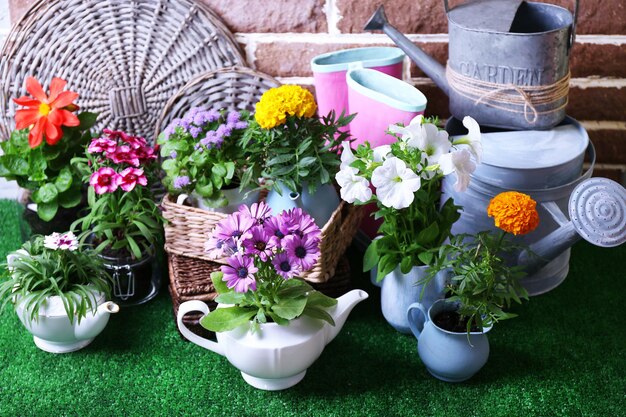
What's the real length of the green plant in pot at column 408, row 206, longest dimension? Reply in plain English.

The real-world length of the green plant in pot at column 408, row 206 comes to approximately 0.29 m.

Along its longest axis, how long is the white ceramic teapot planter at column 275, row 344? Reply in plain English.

Physically, the white ceramic teapot planter at column 275, row 344 is about 0.25 m in length.

